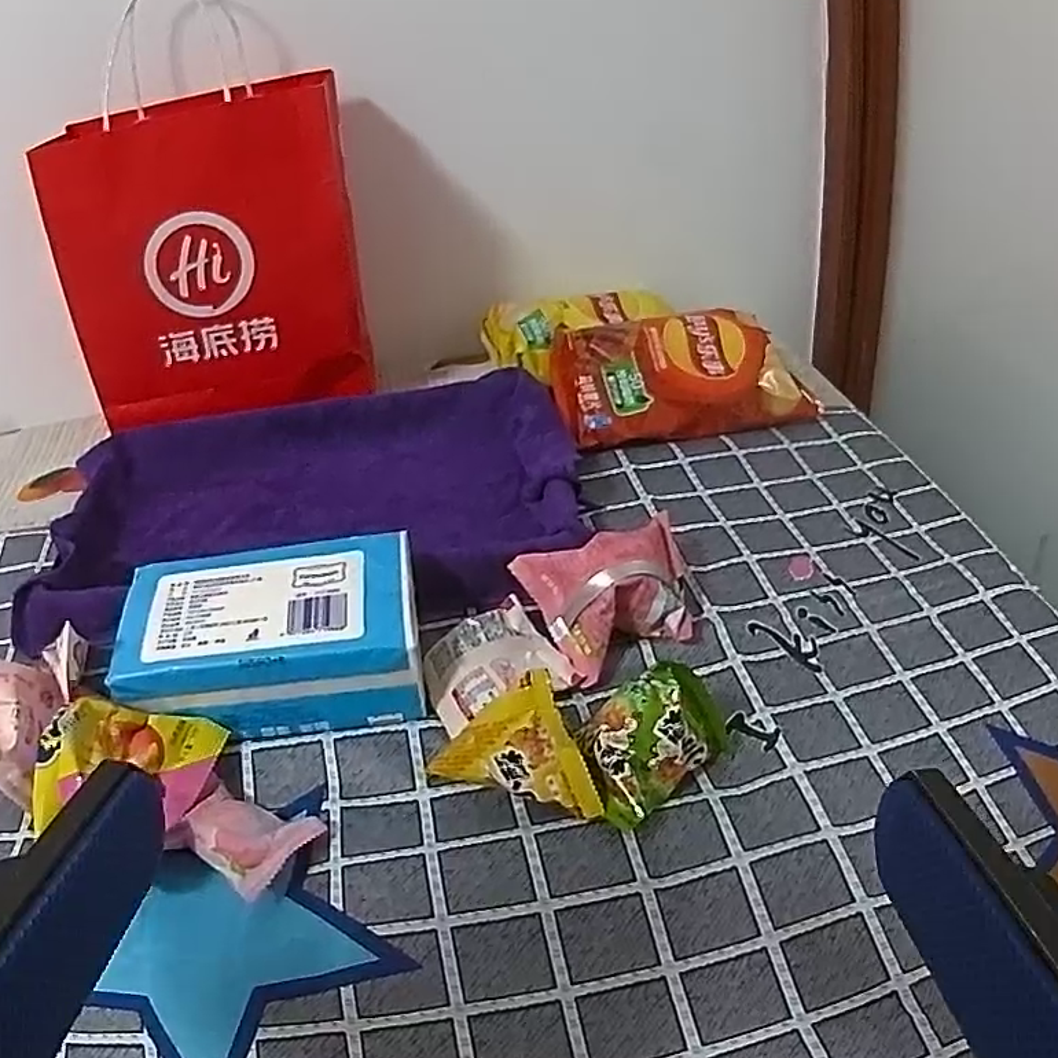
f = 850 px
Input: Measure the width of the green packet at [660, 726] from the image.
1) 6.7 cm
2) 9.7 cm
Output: 1)
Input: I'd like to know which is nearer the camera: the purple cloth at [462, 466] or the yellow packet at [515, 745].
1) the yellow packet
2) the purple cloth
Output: 1)
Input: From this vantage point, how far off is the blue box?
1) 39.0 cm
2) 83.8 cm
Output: 1)
